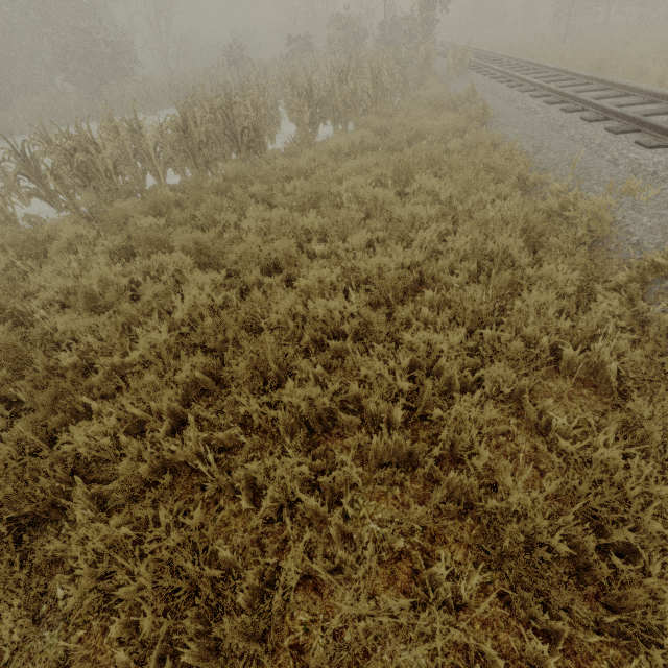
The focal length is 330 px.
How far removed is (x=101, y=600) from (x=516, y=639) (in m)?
2.80

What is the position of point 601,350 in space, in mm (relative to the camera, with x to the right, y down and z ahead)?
(2541, 154, 3170)

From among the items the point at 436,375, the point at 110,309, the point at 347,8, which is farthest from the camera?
the point at 347,8

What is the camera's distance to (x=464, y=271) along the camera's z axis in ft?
15.1

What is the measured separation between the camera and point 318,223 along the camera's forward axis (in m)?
5.82

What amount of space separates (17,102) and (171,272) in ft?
95.3

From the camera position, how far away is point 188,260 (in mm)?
4961

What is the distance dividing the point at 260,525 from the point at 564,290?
161 inches

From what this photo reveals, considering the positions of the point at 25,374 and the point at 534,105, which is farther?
the point at 534,105

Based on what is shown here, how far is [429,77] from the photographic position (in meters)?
14.1

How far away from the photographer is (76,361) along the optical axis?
13.5ft

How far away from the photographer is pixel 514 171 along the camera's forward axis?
20.9 ft

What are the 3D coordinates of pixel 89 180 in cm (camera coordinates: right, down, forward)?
(-601, -378, 820)

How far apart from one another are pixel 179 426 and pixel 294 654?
2234mm

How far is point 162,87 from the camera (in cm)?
2105

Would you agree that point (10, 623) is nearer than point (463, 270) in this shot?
Yes

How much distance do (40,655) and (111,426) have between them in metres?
1.61

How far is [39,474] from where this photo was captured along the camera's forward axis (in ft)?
9.90

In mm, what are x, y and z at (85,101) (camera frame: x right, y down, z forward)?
(-16245, -15156, 21797)

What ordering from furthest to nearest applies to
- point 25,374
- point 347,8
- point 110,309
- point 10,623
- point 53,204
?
1. point 347,8
2. point 53,204
3. point 110,309
4. point 25,374
5. point 10,623

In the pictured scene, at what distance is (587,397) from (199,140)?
9.92 metres

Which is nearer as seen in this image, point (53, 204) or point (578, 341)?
point (578, 341)

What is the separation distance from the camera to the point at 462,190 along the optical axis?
6.09 m
